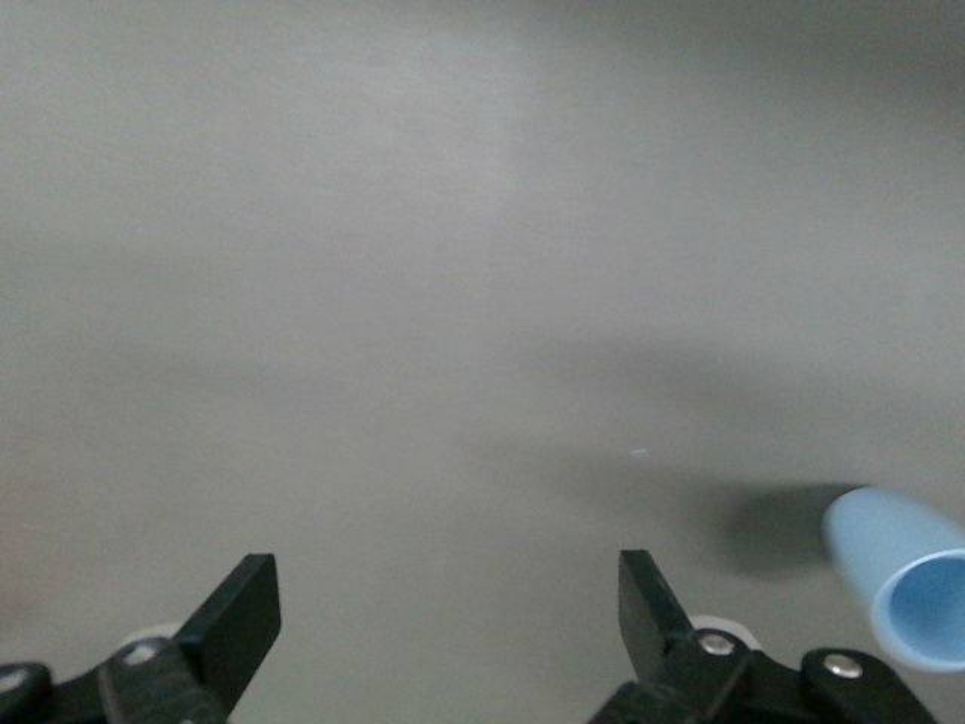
What's the straight-line gap from fingertip to the small light-blue plastic tumbler at (x=899, y=551)? No need to be exact.

12 inches.

